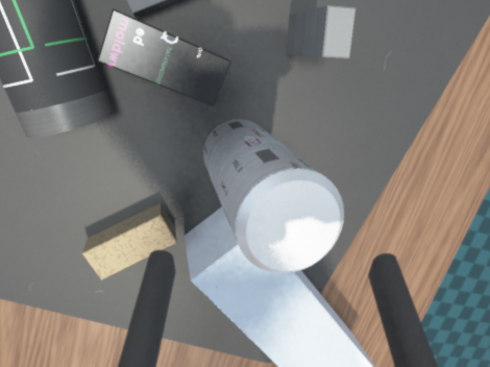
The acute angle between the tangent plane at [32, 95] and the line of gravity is 74 degrees.
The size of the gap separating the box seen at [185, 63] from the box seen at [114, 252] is 9.0 centimeters.
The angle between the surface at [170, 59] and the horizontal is 0 degrees.
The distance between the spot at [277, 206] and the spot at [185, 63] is 8.6 centimeters.
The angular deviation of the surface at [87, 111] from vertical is 52 degrees.
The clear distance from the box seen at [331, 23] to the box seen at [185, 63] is 5.6 centimeters.
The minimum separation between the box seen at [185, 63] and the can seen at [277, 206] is 2.8 centimeters.
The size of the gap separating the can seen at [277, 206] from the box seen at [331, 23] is 5.5 centimeters.
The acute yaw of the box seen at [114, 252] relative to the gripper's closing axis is 24 degrees.
